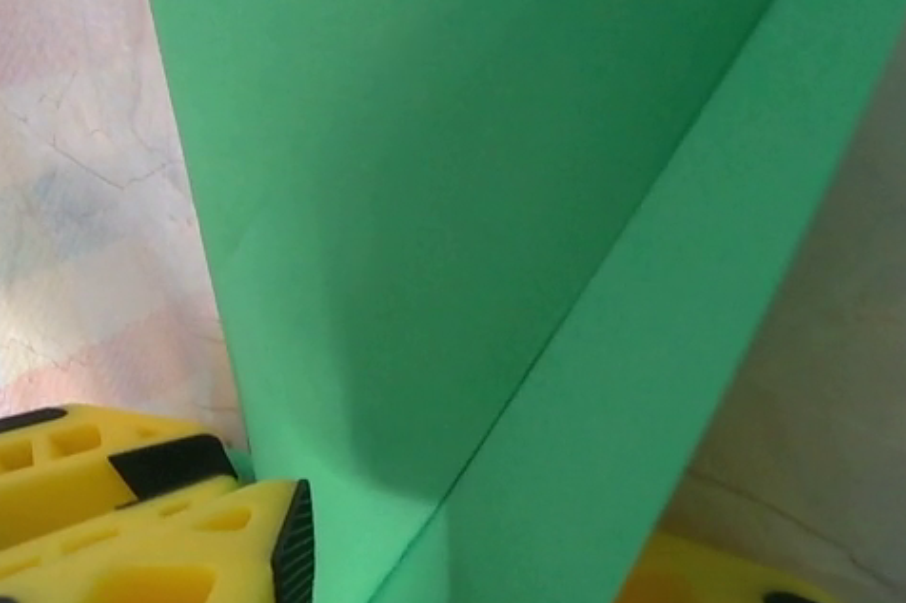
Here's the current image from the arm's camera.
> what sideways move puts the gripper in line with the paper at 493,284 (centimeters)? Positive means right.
1.0
